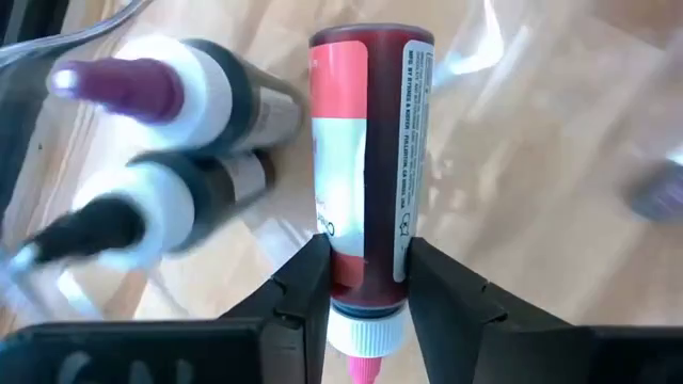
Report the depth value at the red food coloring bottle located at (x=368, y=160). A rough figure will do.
8 cm from the camera.

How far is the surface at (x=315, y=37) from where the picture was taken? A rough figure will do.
It's about 8 cm away.

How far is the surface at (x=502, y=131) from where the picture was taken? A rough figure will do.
The depth is 17 cm.

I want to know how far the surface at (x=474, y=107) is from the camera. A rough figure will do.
Around 17 cm.

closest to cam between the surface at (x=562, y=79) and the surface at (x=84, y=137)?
Going with the surface at (x=562, y=79).

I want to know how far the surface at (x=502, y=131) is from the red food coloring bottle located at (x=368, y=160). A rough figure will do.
Straight line: 11 cm.

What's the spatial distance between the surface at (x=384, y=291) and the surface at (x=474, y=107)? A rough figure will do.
About 11 cm.

